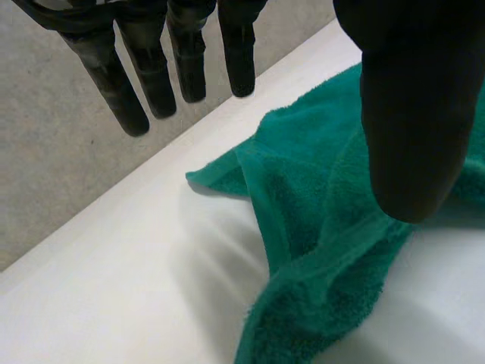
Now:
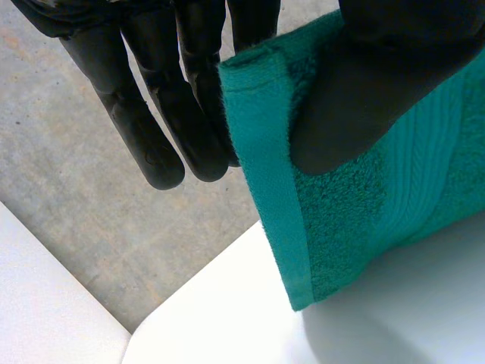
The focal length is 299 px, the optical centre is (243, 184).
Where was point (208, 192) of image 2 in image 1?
[70, 143]
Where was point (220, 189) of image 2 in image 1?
[84, 142]
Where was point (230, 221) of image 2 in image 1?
[96, 176]
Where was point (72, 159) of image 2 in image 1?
out of view
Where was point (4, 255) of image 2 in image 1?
out of view
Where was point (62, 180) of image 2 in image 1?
out of view
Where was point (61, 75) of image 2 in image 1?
out of view
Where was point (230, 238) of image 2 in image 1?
[96, 193]
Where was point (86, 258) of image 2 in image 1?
out of view
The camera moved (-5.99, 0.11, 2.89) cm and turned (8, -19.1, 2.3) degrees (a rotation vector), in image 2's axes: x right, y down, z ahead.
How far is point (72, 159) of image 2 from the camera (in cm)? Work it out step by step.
In image 1: out of view, so can't triangulate
Depth by eye ~ 60.3 cm
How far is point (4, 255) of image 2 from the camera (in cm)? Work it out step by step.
In image 1: out of view, so can't triangulate
Depth by eye ~ 48.7 cm
